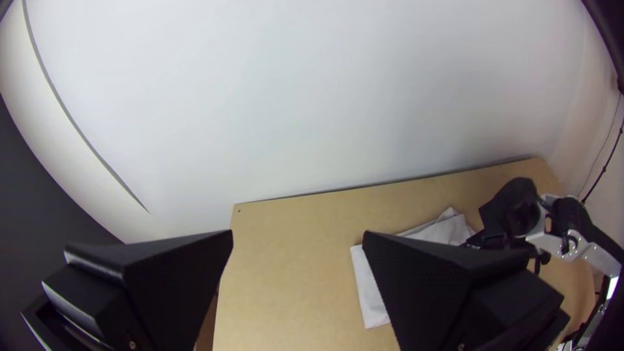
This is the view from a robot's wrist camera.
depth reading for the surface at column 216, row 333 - 418 millimetres
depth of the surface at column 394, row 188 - 587 millimetres
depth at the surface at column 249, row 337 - 404 millimetres
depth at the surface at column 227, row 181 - 612 millimetres
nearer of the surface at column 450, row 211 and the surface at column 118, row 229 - The surface at column 450, row 211
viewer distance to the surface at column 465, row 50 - 316 millimetres
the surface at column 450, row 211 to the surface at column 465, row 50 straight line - 390 millimetres
